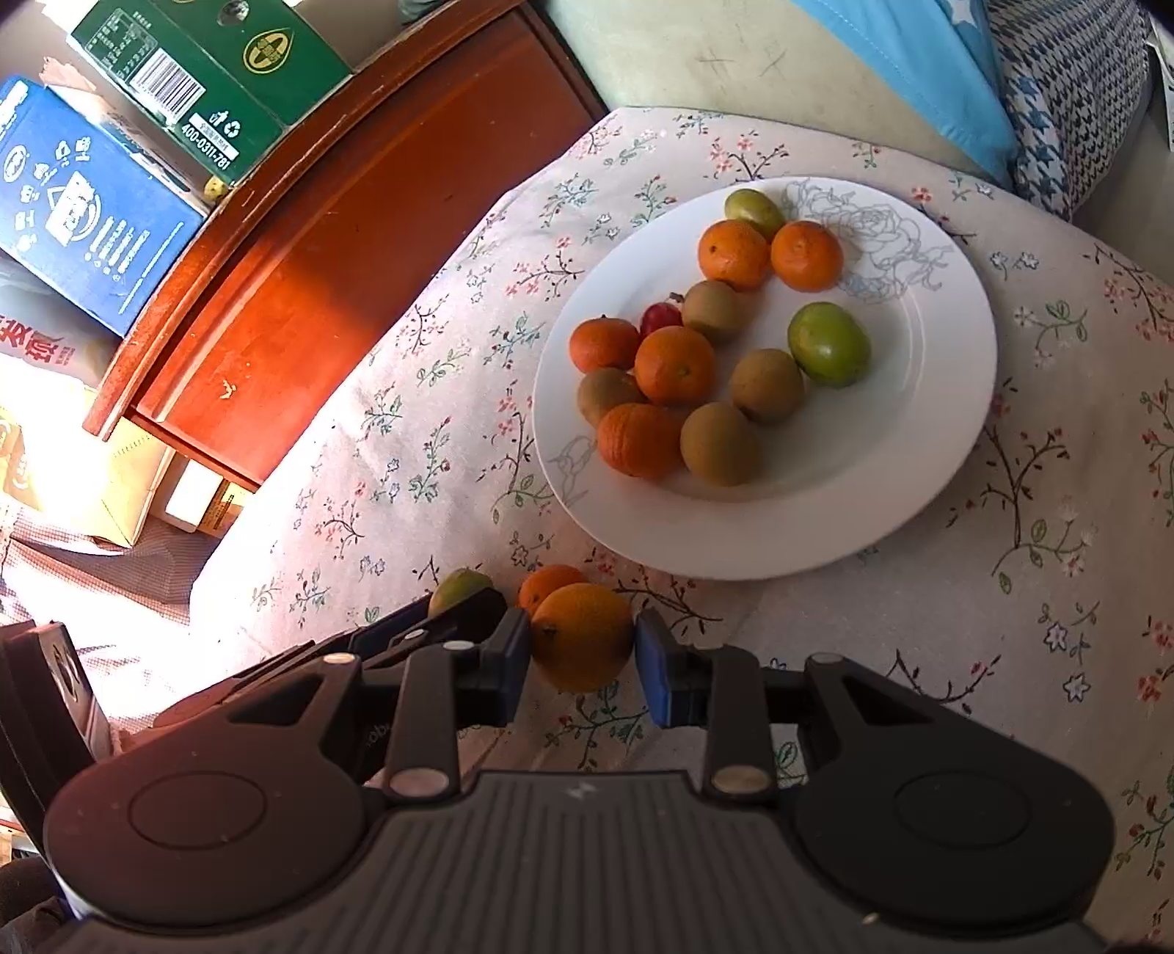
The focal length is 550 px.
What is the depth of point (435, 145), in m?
0.34
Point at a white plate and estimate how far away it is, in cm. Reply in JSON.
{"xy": [866, 452], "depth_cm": 17.0}
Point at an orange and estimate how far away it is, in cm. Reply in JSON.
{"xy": [580, 634], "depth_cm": 13.3}
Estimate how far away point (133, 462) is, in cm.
39.5
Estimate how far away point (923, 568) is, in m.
0.15
